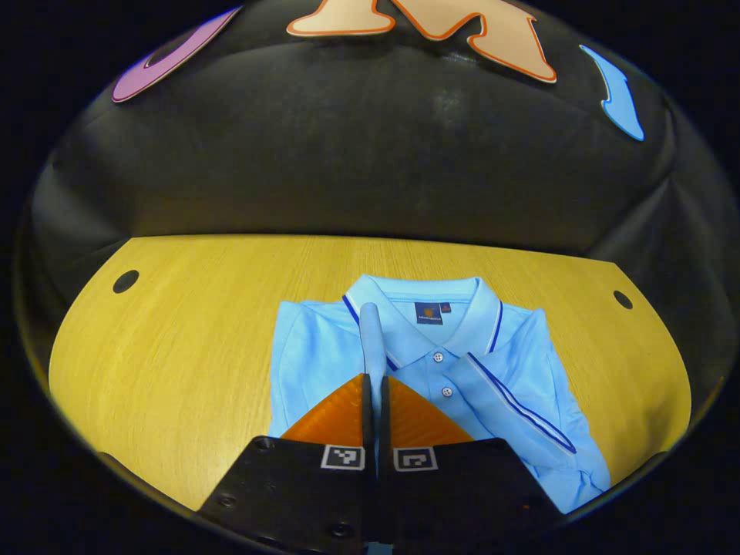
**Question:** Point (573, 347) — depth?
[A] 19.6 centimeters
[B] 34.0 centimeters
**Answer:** A

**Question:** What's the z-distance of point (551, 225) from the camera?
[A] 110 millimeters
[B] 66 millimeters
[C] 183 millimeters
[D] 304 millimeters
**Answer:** D

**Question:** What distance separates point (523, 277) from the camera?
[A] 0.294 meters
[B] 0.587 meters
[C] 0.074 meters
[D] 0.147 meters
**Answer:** A

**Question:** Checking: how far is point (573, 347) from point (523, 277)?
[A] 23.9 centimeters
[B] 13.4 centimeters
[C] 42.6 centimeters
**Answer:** B

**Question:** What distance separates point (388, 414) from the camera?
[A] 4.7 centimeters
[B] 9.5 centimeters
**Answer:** B

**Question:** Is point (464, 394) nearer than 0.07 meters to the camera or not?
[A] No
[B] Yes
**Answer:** A

